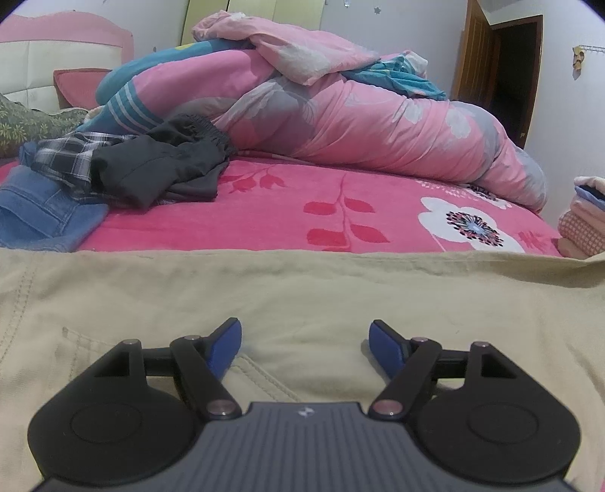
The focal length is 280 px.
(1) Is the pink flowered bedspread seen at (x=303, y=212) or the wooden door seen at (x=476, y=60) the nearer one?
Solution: the pink flowered bedspread
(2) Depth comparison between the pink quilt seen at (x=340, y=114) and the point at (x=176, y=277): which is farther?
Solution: the pink quilt seen at (x=340, y=114)
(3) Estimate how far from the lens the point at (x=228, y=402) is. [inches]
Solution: about 2.4 in
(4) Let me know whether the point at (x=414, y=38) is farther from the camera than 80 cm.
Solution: yes
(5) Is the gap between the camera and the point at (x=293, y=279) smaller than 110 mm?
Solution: no
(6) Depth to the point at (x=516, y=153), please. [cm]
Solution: about 75.8 cm
